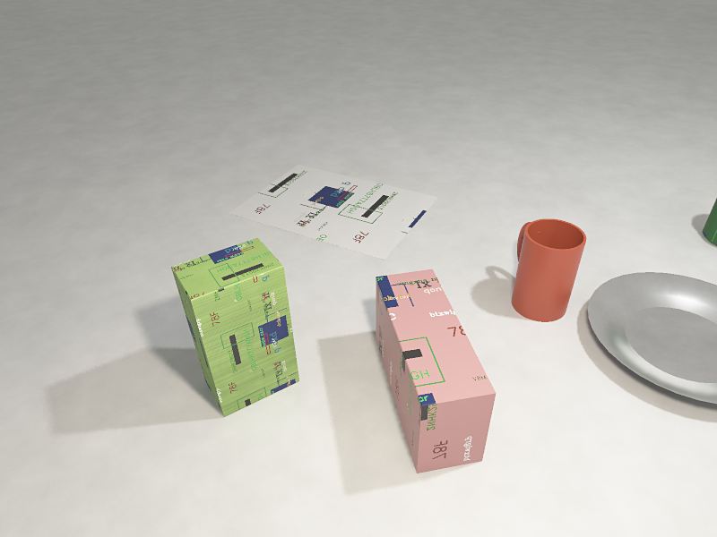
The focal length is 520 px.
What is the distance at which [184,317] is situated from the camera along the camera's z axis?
0.673 m

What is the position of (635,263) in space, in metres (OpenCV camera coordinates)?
(0.395, -0.007, 0.740)

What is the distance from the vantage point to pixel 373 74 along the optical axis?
4.890 ft

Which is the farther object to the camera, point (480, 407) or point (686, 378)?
point (686, 378)

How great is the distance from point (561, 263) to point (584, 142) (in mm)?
596

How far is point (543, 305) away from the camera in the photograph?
2.077 feet

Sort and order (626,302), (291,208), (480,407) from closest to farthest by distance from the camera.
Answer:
(480,407) < (626,302) < (291,208)

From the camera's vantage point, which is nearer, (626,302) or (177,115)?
(626,302)

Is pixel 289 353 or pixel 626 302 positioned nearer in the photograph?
pixel 289 353

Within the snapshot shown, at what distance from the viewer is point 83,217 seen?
88.3 cm

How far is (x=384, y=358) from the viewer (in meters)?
0.580

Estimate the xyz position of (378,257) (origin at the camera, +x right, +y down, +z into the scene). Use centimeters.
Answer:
(3.0, -1.7, 76.8)

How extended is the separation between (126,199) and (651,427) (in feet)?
2.848

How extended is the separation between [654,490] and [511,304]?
0.267 m

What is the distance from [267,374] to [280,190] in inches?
18.65

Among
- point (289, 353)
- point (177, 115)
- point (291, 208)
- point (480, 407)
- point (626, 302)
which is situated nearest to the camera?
point (480, 407)

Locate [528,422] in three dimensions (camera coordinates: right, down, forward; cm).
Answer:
(17.3, 15.8, 53.0)

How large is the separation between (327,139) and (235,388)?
0.721 metres

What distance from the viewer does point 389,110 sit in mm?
1256

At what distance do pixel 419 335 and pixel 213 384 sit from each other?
0.697 ft

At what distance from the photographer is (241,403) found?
1.796 ft

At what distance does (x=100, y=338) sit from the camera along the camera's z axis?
2.115 ft

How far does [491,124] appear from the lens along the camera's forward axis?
1167mm
